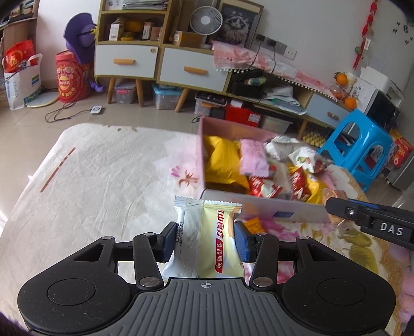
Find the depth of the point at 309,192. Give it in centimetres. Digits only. 28.7
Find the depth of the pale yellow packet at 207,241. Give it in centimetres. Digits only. 13.7
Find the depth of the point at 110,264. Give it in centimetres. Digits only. 6.9
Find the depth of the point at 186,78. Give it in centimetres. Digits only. 95.2
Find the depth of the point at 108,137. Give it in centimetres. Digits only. 32.7
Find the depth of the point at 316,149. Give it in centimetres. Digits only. 127.0
